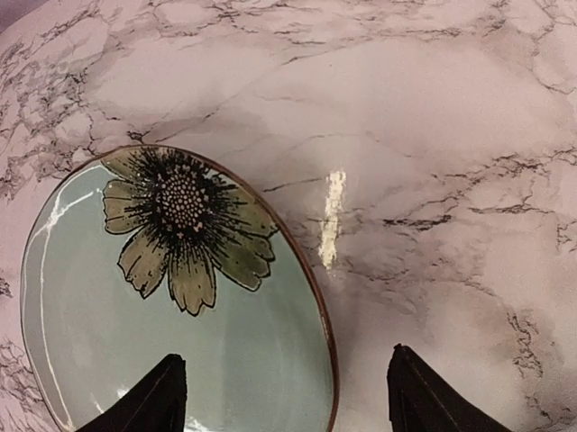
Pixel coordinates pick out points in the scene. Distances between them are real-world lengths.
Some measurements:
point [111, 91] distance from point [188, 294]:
14.5 cm.
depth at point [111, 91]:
17.7 cm.
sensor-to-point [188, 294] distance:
13.6 cm.
